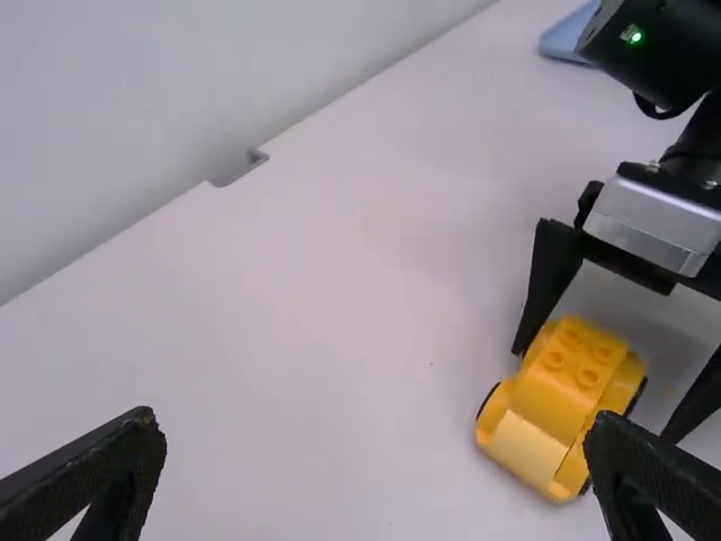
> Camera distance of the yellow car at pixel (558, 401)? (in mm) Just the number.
206
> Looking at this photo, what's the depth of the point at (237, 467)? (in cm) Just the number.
25.4
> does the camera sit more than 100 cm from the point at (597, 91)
no
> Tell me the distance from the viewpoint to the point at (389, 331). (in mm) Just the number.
301
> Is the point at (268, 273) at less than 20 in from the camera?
yes
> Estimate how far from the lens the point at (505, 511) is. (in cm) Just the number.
21.9
